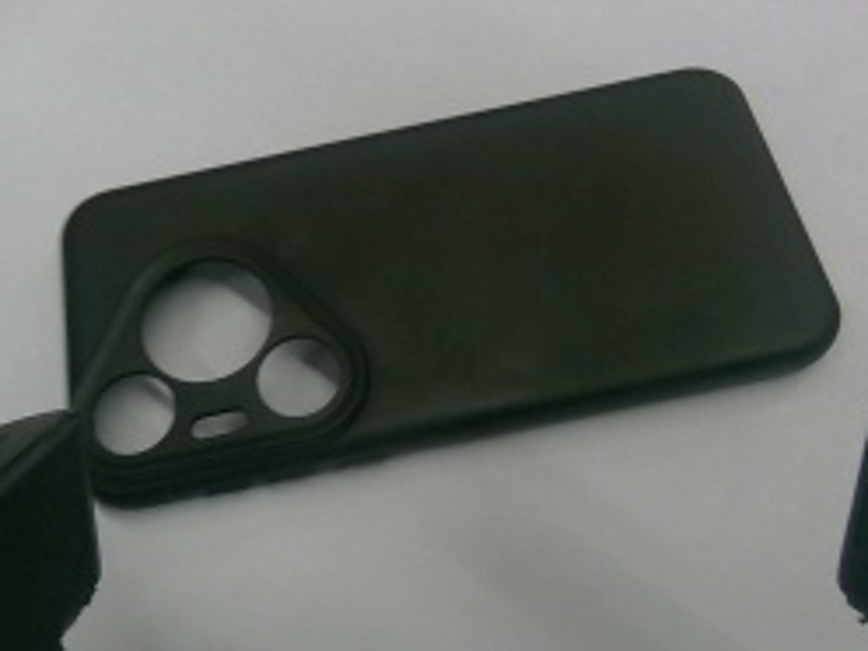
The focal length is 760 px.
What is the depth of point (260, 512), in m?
0.160
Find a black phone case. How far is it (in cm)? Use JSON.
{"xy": [540, 260], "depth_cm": 16.6}
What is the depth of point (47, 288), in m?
0.182
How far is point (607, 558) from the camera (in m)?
0.152
